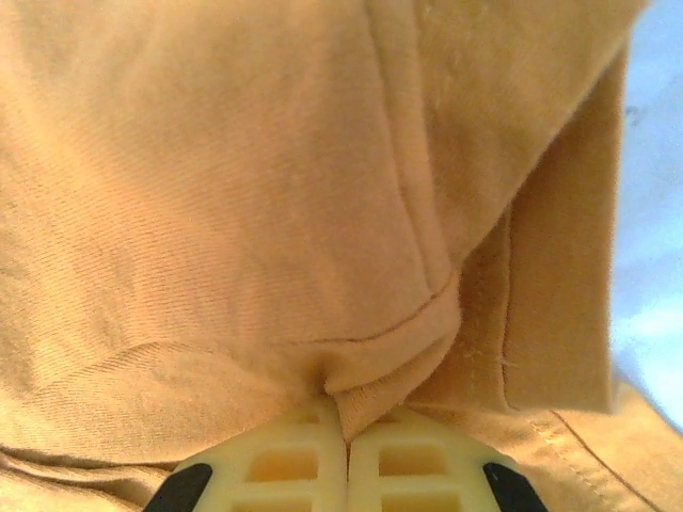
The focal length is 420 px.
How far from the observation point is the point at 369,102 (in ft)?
0.218

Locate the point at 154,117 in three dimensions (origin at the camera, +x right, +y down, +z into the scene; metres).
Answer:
(-0.031, -0.024, 0.069)

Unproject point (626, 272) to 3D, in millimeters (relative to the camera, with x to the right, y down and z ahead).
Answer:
(58, 2, 84)

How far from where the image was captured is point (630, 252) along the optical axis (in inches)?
3.26

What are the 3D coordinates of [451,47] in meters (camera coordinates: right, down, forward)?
(0.018, -0.034, 0.067)

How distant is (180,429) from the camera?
9.5cm

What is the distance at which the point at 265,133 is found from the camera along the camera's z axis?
68 mm

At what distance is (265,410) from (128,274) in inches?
1.60

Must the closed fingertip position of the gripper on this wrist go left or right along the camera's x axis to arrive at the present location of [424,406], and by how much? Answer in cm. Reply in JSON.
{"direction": "right", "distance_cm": 1.8}

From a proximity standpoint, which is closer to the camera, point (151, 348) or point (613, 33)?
point (613, 33)

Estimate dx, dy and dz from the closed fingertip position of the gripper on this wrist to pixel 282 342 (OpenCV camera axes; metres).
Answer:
(-0.012, -0.019, -0.013)

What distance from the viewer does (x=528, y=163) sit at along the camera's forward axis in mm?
71

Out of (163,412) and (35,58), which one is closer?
(35,58)

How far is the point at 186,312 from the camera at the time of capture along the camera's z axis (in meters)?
0.081

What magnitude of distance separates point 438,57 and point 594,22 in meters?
0.024

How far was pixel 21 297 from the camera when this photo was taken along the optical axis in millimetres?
87

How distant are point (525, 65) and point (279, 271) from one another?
0.175ft

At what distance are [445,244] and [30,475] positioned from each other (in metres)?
0.116

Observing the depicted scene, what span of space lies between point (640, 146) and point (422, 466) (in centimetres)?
7.1

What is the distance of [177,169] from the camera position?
0.071 meters

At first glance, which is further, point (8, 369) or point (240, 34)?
point (8, 369)

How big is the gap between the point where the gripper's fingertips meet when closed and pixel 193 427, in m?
0.035

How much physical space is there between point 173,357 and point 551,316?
0.077 meters

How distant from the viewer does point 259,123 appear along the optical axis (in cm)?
6.8

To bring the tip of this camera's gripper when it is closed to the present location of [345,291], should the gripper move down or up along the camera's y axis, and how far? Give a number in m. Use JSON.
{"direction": "up", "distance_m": 0.030}
